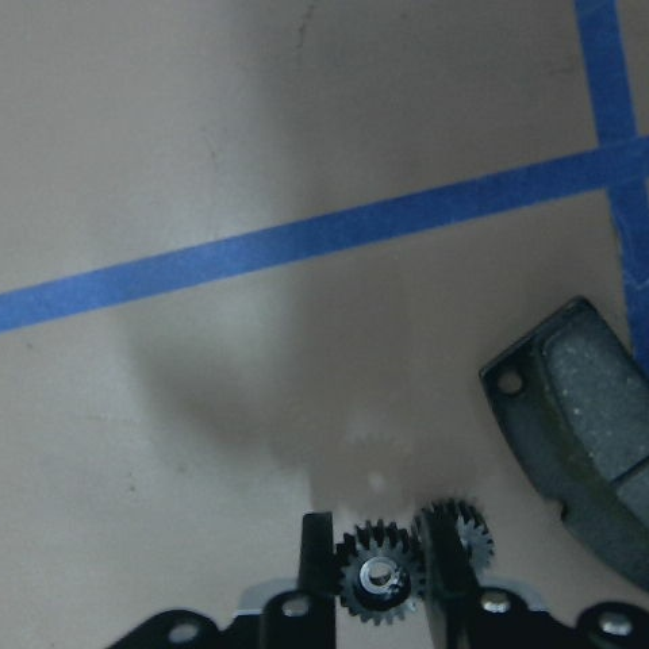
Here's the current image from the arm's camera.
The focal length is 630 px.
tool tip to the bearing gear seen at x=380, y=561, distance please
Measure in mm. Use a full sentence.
The Euclidean distance from the gripper fingertips to the bearing gear seen at x=380, y=561 is 9 mm.

